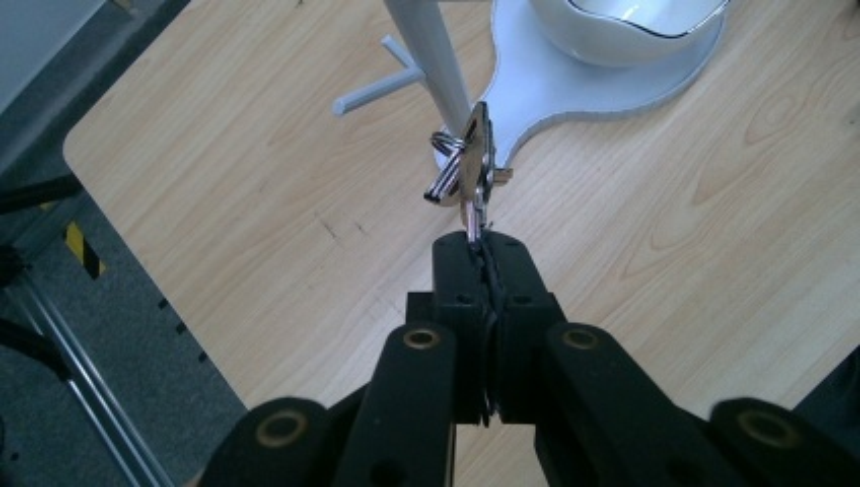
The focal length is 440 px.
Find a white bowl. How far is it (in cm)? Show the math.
Position in the image: (613, 33)
Endpoints: (546, 33), (704, 33)
Size in the image = 704 - 546 = 158 px
Real size: about 9.4 cm
Depth = focal length * real size / size in the image = 440 * 9.4 / 158 = 26.2 cm
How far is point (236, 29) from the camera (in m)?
0.42
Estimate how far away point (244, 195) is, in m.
0.39
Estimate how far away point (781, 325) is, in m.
0.28
